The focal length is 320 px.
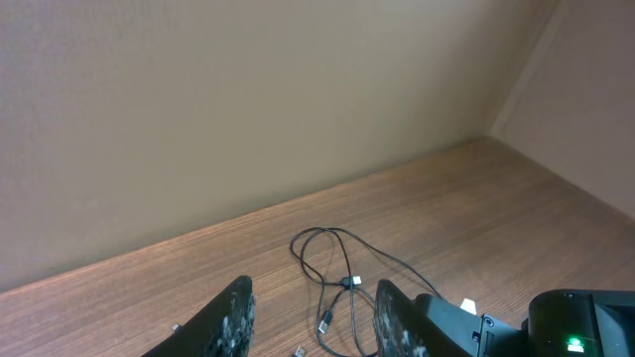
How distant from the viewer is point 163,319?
439 millimetres

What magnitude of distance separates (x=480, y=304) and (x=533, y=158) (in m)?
0.575

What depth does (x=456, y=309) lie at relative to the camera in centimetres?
24.8

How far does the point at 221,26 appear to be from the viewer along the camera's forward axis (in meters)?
0.401

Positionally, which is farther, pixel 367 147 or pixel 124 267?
pixel 367 147

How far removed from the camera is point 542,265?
1.947ft

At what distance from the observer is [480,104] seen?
859mm

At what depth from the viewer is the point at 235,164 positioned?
54.5 cm

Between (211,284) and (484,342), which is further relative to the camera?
(211,284)

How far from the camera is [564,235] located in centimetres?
66.3

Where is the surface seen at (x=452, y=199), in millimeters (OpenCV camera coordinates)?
(300, 45, 712)

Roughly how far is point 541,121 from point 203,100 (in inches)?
33.96

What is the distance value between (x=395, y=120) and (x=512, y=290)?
1.285 ft

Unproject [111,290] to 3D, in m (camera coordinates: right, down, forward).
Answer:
(-0.300, 0.161, 0.464)

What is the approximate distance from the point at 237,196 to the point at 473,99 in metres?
0.641

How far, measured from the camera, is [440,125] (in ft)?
2.664

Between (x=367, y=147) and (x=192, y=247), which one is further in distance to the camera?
(x=367, y=147)

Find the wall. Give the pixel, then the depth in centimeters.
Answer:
(248, 99), 48.5 centimeters
